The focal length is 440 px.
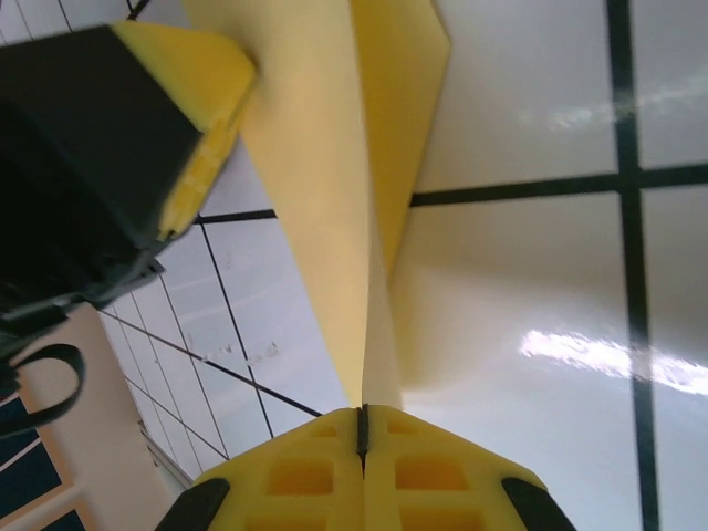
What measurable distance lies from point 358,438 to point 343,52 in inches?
3.81

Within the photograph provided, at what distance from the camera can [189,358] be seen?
33.6 cm

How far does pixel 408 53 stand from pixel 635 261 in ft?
0.227

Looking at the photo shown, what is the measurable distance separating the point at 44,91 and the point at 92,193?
0.089ft

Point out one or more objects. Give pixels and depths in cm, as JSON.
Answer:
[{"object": "sheet", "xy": [321, 166], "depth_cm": 13.9}]

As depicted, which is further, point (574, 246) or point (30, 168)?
point (30, 168)

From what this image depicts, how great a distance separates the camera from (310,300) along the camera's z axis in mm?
176

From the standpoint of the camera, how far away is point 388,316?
14.5 centimetres

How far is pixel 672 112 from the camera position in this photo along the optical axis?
75 millimetres

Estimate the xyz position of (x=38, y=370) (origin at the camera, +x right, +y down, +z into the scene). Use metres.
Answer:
(-0.401, 0.127, 0.550)

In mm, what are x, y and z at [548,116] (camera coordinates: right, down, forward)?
(40, -32, 90)

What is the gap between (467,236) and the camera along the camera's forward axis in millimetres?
114

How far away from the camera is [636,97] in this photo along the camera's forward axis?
0.078 metres

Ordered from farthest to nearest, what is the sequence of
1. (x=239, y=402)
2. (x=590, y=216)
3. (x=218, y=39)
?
(x=239, y=402) > (x=218, y=39) > (x=590, y=216)

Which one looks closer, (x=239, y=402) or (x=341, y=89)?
(x=341, y=89)

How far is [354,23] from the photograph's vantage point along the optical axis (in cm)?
11.1

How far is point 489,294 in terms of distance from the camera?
4.57 inches

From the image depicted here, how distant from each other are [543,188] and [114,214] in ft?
0.355
